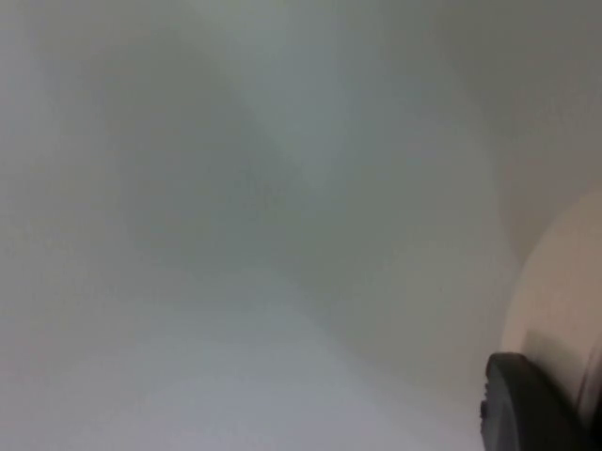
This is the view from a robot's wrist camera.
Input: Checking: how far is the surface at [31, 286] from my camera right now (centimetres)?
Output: About 21.2 cm
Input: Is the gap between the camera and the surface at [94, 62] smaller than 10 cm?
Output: No
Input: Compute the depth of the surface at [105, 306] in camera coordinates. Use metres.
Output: About 0.213 m
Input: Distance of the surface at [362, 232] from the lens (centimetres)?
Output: About 20.7 cm
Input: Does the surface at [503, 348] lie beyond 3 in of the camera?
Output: Yes
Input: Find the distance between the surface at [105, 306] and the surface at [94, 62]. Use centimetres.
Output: About 8.7 cm
